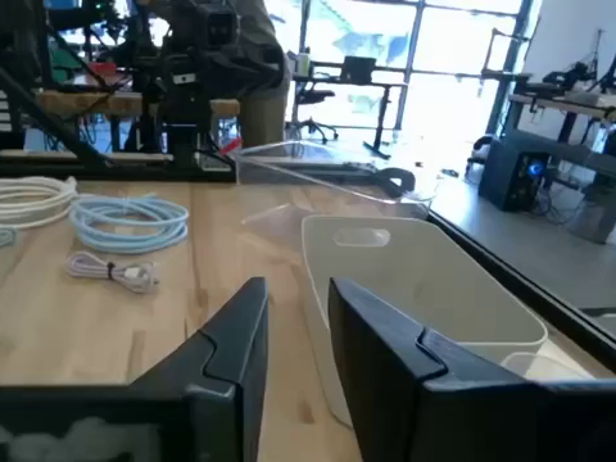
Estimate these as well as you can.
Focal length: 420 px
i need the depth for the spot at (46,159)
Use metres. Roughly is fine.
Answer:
About 0.68 metres.
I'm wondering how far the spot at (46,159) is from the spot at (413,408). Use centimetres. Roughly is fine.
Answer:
About 79 centimetres.
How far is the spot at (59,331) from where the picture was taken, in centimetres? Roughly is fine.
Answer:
About 33 centimetres.
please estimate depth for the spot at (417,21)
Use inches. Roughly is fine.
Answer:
About 161 inches.
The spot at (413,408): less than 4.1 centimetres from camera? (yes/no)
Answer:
No.
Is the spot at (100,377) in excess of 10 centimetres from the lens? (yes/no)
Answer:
Yes.
